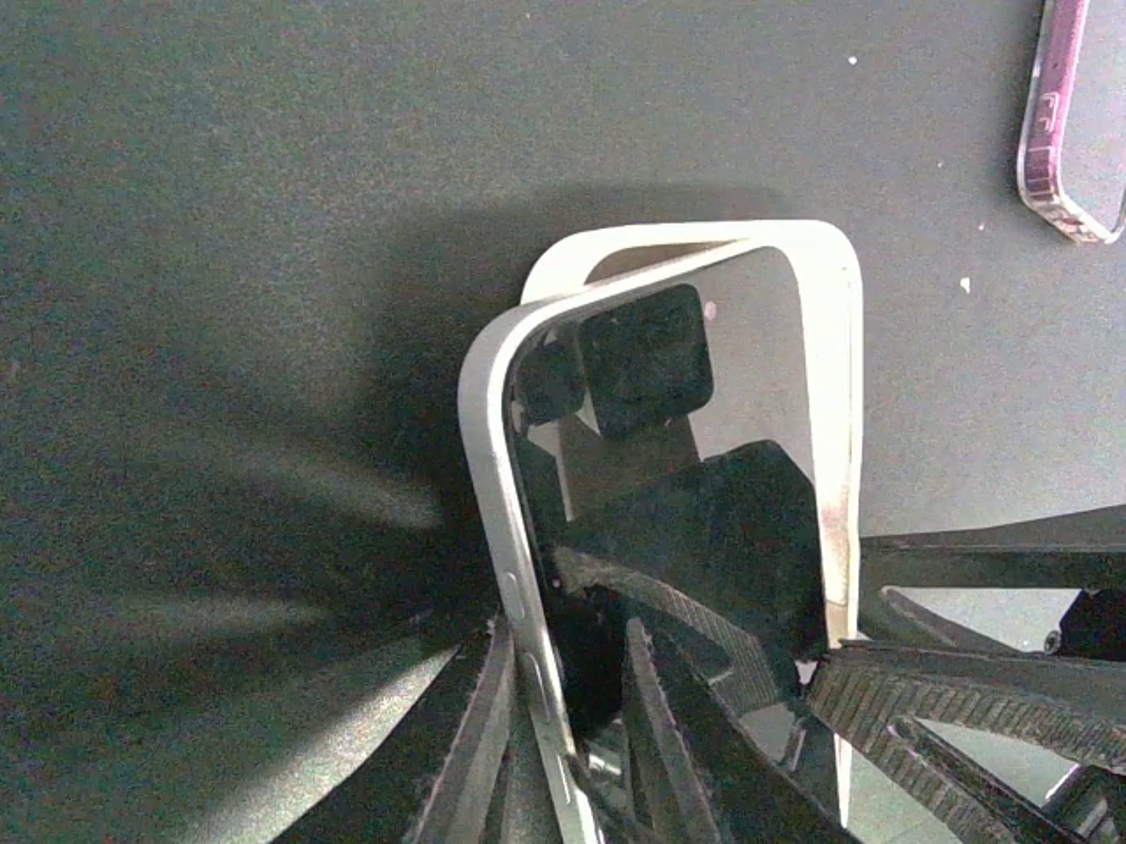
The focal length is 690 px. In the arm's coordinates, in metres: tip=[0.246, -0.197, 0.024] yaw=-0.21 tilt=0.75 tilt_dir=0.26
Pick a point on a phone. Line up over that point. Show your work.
Phone: pixel (662, 412)
Where the gripper would land: (503, 628)
Error right in the image ≈ 0.012 m
Error up in the image ≈ 0.034 m
Image right, in the arm's axes = (cos(yaw), sin(yaw)) = (cos(-0.21), sin(-0.21)) = (0.978, -0.208)
Image up, in the arm's axes = (-sin(yaw), cos(yaw)) = (0.208, 0.978)
Move = error right * image right + error up * image up = 0.012 * (0.978, -0.208) + 0.034 * (0.208, 0.978) = (0.019, 0.031) m
New position = tip + move = (0.246, -0.197) + (0.019, 0.031) = (0.265, -0.166) m
Distance to move = sqrt(0.019^2 + 0.031^2) = 0.036 m
Lined up before moving (within 0.02 m)? 0.036 >= 0.02, so no
